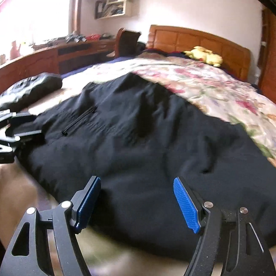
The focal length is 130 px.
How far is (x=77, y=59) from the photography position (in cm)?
108.7

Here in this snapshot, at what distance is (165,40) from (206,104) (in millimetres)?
1585

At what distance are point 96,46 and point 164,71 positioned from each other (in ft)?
3.158

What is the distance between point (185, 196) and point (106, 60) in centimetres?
179.7

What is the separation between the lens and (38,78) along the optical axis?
0.459 metres

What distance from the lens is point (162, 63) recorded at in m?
1.235

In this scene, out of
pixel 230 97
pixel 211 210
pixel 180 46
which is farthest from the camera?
pixel 180 46

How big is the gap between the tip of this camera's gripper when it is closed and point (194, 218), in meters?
0.073

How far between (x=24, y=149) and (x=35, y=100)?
0.404 meters

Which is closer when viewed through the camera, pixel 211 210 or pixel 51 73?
pixel 211 210

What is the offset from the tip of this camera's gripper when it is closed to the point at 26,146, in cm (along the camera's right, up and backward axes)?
(-16.9, 3.3, -1.7)

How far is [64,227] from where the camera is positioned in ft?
0.155

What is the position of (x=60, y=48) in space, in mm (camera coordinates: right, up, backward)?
(-712, 848, -837)

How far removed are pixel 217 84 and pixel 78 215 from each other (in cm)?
110.8

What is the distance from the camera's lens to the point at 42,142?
16.4cm

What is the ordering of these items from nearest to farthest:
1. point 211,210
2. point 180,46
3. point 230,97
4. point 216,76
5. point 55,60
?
point 211,210, point 230,97, point 55,60, point 216,76, point 180,46

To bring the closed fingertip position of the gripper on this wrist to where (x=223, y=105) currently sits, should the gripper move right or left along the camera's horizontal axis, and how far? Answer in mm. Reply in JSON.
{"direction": "right", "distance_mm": 386}

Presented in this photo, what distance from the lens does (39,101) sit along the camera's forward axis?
40.6 cm

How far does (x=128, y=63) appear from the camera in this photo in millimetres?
1059

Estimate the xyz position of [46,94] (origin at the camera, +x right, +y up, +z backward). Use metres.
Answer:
(-0.397, 0.195, -0.443)

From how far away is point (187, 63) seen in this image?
1.271m

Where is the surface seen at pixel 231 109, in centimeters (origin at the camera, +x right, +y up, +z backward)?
(41.6, 13.2, -46.9)

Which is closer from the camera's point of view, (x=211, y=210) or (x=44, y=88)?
(x=211, y=210)

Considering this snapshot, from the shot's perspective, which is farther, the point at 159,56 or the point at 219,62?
the point at 159,56

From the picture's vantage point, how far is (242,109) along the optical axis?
502 millimetres

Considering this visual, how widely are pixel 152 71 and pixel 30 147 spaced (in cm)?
89.4

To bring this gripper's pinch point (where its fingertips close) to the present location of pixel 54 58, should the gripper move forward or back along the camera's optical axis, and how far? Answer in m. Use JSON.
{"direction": "forward", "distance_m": 0.704}
